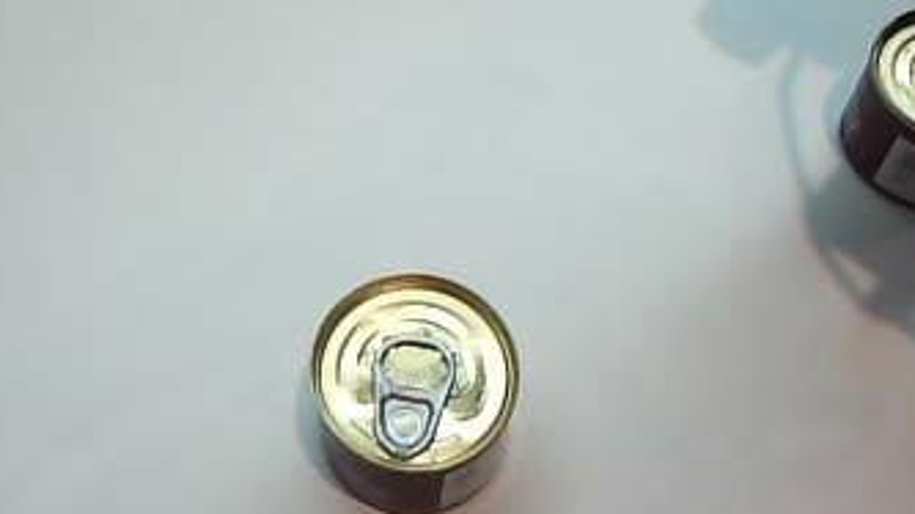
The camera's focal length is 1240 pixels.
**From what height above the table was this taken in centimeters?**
33.7 cm

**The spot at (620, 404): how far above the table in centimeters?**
0.0 cm

